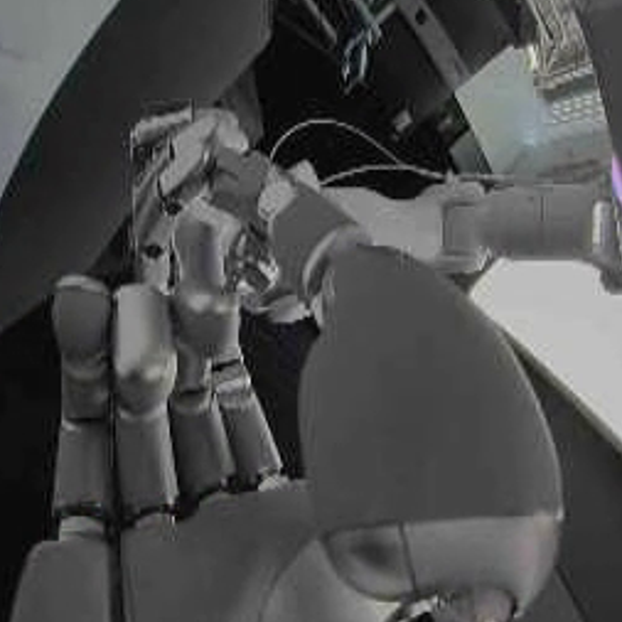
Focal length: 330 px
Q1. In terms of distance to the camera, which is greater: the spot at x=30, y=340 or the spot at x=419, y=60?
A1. the spot at x=419, y=60

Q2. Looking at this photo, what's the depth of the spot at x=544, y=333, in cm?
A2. 180.3 centimetres

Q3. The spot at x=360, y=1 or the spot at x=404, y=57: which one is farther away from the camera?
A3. the spot at x=404, y=57

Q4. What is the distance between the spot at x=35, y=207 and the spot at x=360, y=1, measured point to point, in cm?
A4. 96.8 centimetres

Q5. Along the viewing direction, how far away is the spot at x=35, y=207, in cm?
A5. 27.1 centimetres

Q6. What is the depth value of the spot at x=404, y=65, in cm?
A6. 105.0 centimetres

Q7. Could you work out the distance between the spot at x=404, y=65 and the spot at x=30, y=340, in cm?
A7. 141.9 centimetres

